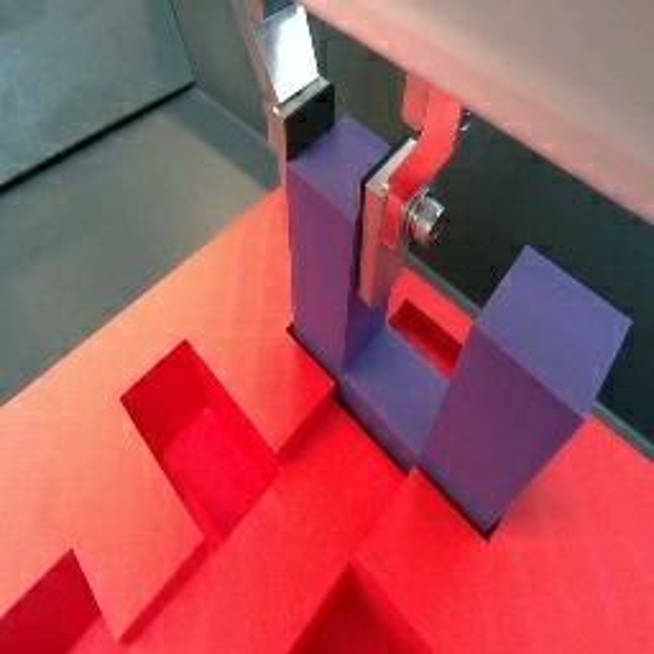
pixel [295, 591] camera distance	140 millimeters
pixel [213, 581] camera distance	141 millimeters
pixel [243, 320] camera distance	188 millimeters
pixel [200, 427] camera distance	210 millimeters
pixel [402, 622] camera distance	132 millimeters
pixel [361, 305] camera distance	154 millimeters
